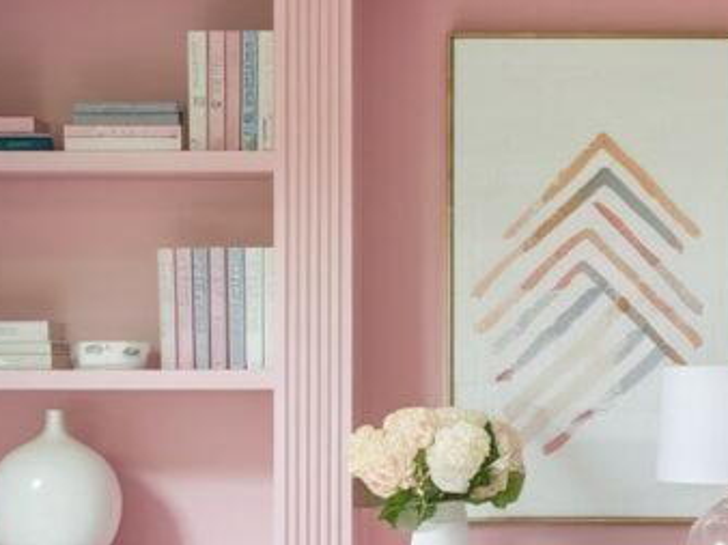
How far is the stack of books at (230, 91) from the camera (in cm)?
360.0
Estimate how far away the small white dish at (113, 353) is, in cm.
359.8
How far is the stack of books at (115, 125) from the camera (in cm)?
357.8
